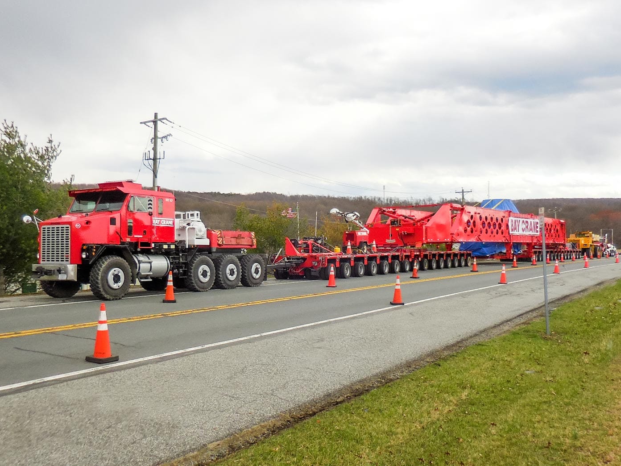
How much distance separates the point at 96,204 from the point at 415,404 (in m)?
12.9

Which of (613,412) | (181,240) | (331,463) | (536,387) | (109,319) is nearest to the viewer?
(331,463)

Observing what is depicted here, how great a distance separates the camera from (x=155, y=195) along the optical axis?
16795mm

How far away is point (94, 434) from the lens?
15.6 feet

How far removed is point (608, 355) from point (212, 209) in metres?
68.4

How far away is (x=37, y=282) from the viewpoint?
25.7 meters

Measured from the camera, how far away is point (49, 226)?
14.8m

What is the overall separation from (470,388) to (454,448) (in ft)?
6.31

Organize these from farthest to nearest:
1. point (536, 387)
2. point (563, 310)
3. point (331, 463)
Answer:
point (563, 310) > point (536, 387) > point (331, 463)

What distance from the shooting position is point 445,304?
14.6m

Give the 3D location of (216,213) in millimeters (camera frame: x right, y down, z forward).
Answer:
(-12752, -2689, 73977)

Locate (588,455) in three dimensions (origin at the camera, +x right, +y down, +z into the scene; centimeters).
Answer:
(232, 185, 449)

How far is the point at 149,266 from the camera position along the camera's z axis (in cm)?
1641

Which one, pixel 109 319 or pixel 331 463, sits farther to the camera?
pixel 109 319

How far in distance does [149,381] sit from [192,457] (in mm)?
2315

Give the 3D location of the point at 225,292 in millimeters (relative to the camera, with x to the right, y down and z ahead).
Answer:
(-2731, 1907, 17410)

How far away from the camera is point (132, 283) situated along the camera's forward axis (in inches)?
660

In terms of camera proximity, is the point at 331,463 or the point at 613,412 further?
the point at 613,412

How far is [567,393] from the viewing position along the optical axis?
6260 millimetres

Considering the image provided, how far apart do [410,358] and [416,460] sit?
3.85m

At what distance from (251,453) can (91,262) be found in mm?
11661

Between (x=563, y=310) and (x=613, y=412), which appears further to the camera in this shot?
(x=563, y=310)

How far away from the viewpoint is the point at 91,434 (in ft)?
15.6
